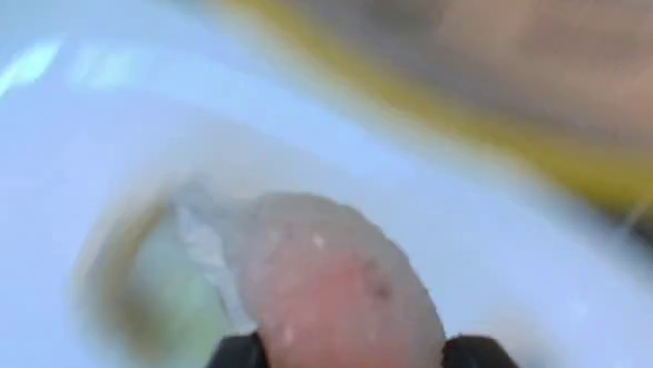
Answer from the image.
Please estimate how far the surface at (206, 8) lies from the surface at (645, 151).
4.6 inches
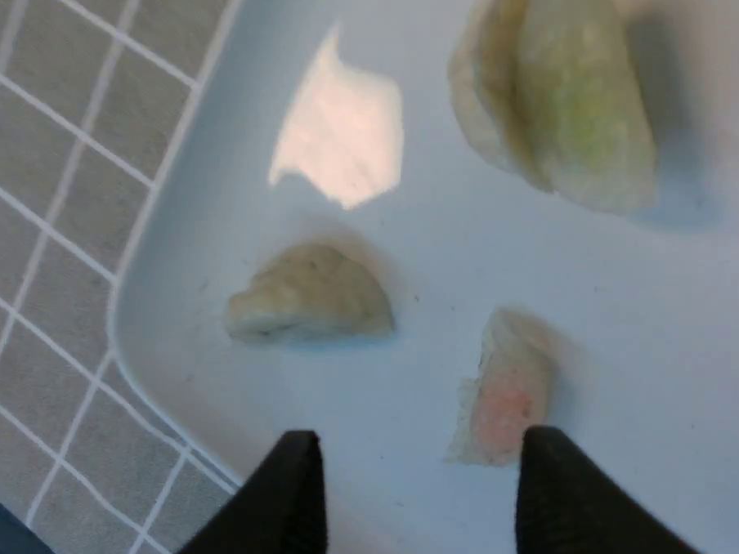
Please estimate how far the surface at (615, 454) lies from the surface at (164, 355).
6.1 inches
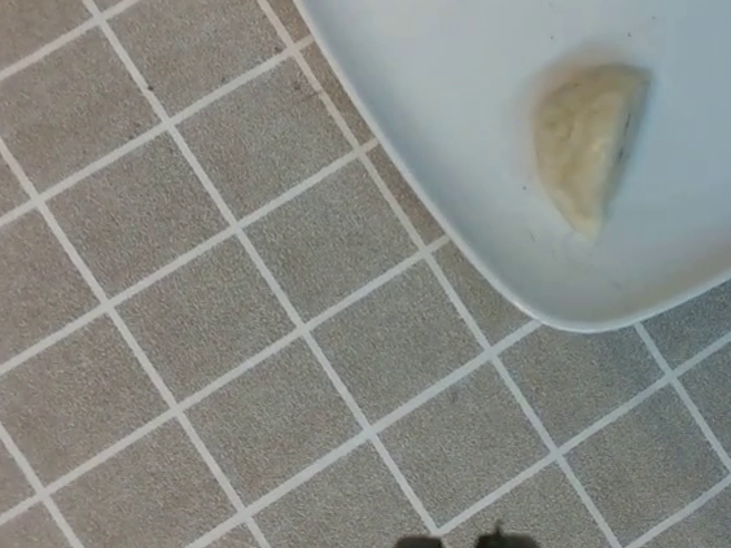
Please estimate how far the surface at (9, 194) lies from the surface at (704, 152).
8.9 inches
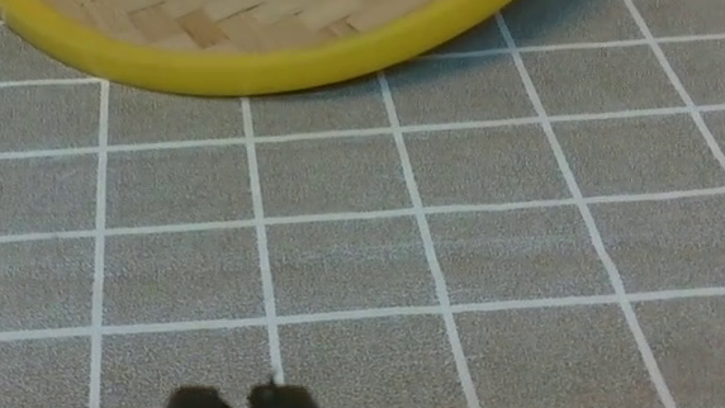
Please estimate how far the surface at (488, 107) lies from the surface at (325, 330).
4.4 inches
